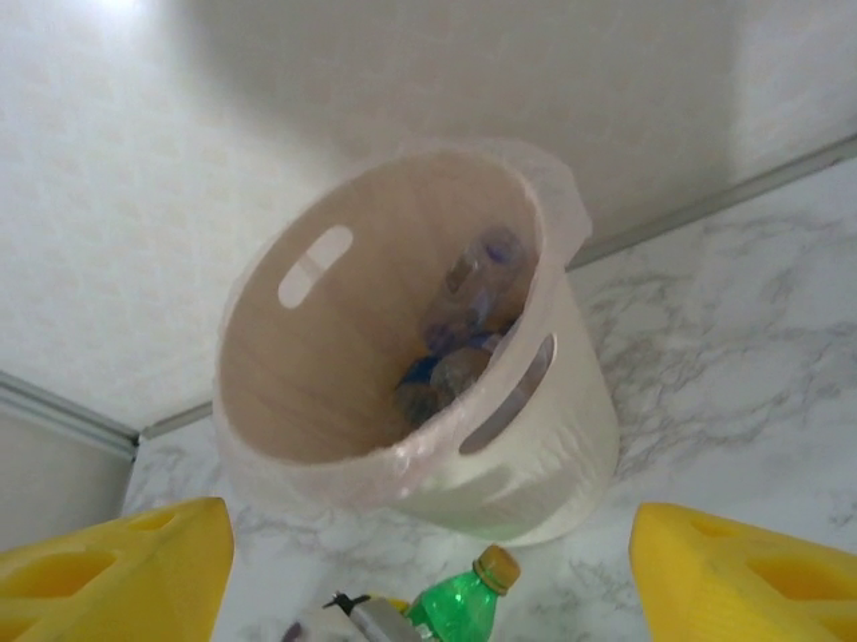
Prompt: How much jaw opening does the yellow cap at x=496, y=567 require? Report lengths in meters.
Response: The yellow cap at x=496, y=567: about 0.030 m.

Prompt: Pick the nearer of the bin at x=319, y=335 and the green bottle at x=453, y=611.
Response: The green bottle, I think.

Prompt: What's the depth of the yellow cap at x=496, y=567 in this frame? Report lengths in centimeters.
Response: It's about 38.7 cm away.

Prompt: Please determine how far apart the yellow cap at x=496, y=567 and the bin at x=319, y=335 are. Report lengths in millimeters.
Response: Just about 247 mm.

